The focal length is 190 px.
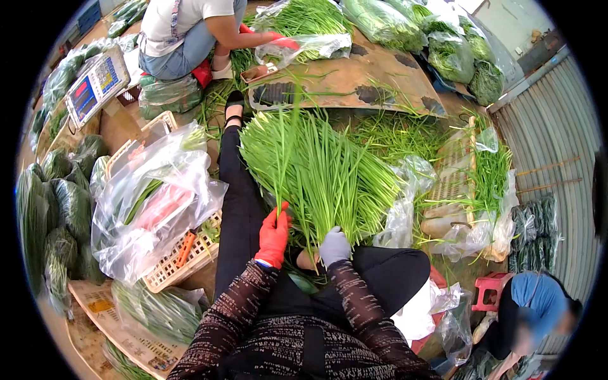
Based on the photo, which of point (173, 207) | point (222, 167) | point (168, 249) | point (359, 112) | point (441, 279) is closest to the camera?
point (168, 249)

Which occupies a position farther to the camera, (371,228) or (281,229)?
(371,228)

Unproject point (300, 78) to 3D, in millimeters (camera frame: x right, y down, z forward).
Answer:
(-43, -520, 758)

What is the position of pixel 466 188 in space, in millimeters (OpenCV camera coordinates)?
(624, -26, 591)

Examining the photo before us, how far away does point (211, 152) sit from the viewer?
725 mm

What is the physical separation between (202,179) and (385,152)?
81.4cm

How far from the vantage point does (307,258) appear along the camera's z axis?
0.607 metres

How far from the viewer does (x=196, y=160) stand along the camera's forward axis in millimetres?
323

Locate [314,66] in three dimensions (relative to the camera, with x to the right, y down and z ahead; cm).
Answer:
(2.3, -63.0, 80.2)

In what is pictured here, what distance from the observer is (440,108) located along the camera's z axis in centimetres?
93.3

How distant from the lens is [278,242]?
0.419m

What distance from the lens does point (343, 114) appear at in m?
0.921

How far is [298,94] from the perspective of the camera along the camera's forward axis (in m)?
0.742

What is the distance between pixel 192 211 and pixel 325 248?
0.362 metres

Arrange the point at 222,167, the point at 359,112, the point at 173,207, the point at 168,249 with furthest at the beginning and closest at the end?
1. the point at 359,112
2. the point at 222,167
3. the point at 173,207
4. the point at 168,249

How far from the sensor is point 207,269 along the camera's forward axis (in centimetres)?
61.9

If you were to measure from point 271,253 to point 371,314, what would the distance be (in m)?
0.252

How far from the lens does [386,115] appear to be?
3.022 feet

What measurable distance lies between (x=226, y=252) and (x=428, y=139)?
1.145m

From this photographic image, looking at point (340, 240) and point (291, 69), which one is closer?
point (340, 240)

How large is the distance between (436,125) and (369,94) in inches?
22.79

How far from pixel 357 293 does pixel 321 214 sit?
0.261m
